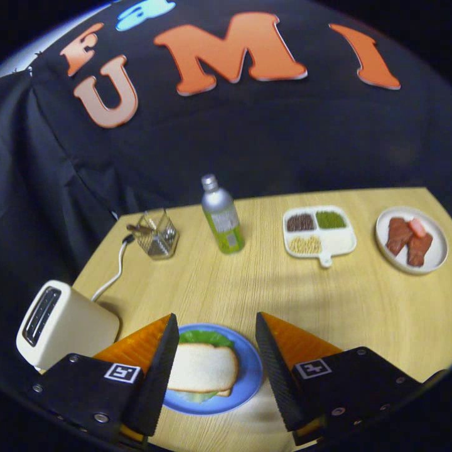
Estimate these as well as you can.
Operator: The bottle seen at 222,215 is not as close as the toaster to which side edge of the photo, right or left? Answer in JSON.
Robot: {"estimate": "left"}
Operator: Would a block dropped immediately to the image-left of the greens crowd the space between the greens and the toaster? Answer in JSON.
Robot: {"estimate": "yes"}
